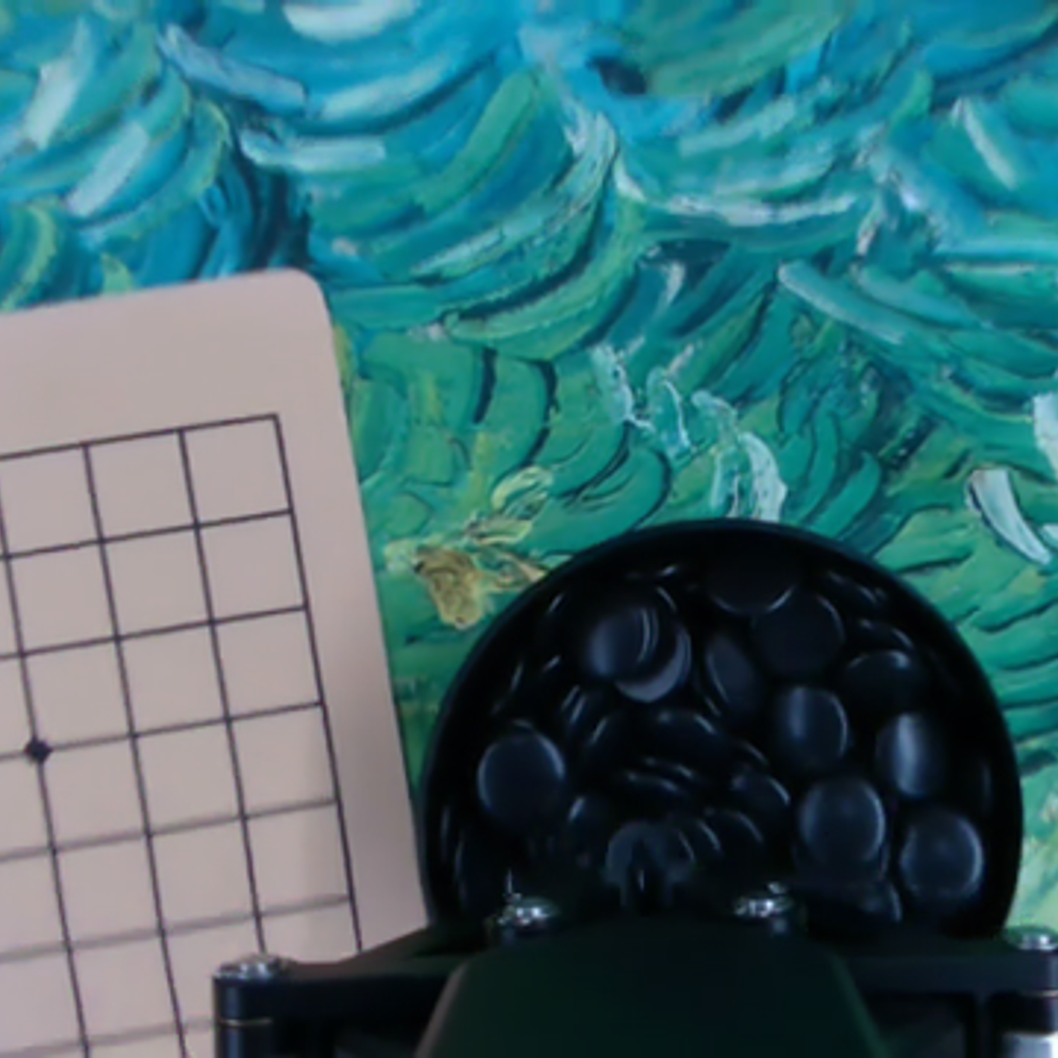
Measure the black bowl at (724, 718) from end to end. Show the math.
Actual size ≈ 12.3 cm
Edges: (442, 714), (1006, 734)
Size in the image = √((1006 - 442)² + (734 - 714)²) = 564 px
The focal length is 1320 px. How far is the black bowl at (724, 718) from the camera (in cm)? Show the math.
Distance from the camera = focal length · actual size / size in the image = 1320 · 12.3 / 564 = 28.8 cm
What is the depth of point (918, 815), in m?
0.296
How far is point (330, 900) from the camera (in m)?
0.325
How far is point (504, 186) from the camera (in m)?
0.331
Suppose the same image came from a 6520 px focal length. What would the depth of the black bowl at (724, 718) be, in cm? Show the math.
Distance from the camera = focal length · actual size / size in the image = 6520 · 12.3 / 564 = 142.2 cm
